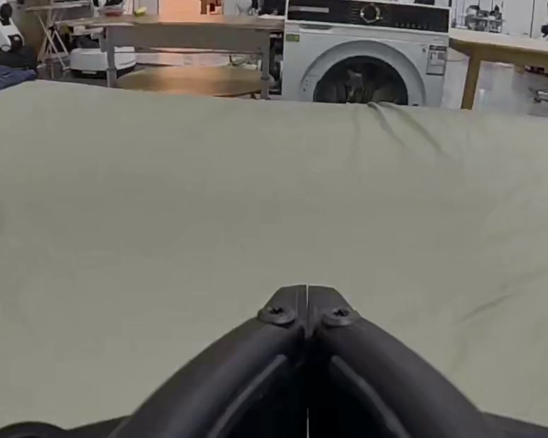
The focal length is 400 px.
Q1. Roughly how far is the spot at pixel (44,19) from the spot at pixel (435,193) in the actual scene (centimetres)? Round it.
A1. 509 cm

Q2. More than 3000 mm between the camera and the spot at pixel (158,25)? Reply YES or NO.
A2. NO

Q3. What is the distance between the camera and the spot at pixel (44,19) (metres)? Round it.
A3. 3.97 m

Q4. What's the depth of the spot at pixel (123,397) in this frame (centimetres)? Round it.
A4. 27 cm

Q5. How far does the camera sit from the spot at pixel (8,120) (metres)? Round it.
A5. 0.74 m

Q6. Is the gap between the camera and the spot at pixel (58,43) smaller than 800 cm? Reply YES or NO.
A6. YES

